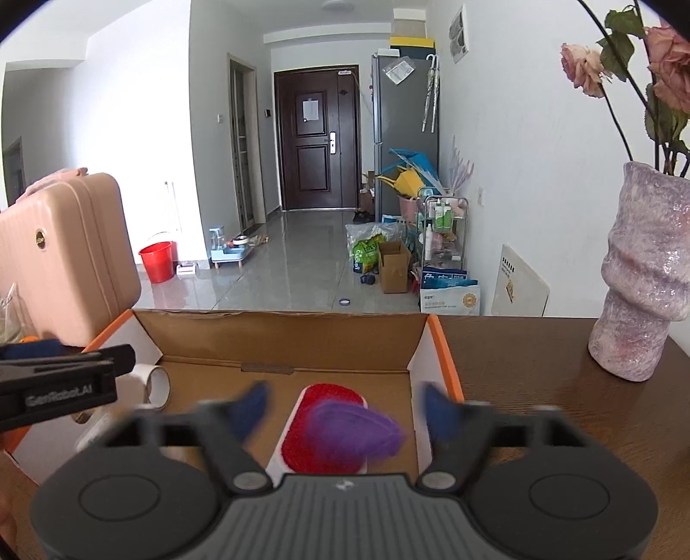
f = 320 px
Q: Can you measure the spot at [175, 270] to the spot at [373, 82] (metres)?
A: 2.435 m.
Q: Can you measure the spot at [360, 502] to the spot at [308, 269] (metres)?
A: 2.594 m.
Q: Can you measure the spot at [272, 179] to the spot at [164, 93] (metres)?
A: 2.271 m.
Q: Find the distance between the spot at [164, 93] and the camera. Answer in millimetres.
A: 1873 mm.
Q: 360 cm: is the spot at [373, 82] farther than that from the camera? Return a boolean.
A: False
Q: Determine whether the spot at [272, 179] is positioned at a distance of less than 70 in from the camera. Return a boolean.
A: False
